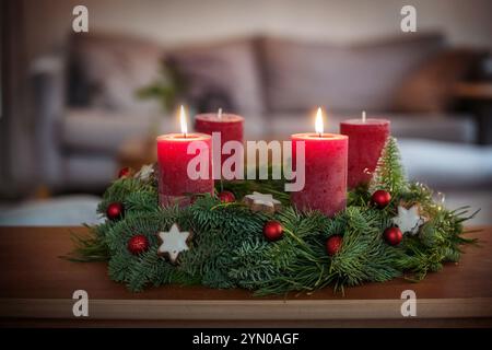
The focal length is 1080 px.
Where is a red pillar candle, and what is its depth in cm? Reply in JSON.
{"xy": [321, 171], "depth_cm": 146.2}
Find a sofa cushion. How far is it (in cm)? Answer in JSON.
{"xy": [339, 71], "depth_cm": 375.9}
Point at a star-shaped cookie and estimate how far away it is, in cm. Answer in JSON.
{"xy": [173, 242], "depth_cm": 145.8}
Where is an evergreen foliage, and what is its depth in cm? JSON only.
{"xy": [285, 256], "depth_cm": 144.1}
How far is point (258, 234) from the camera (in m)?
1.46
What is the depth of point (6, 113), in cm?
367.4
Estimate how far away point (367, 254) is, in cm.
146.6
